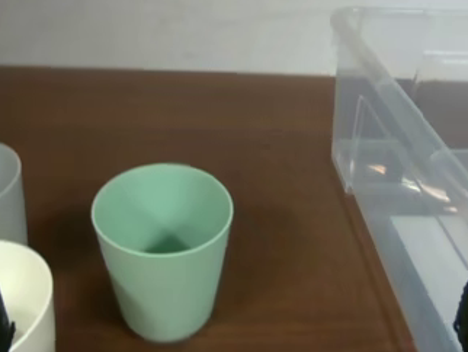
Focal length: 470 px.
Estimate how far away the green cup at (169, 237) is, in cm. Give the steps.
Physical size ≈ 10.3 cm
Endpoints: (149, 164), (196, 330)
Apparent size = √((196 − 149)² + (330 − 164)²) = 173 px
Depth = focal length × physical size ÷ apparent size = 470 × 10.3 ÷ 173 = 28.0 cm
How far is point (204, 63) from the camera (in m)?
0.622
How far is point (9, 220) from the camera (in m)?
0.275
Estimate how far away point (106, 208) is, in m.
0.272
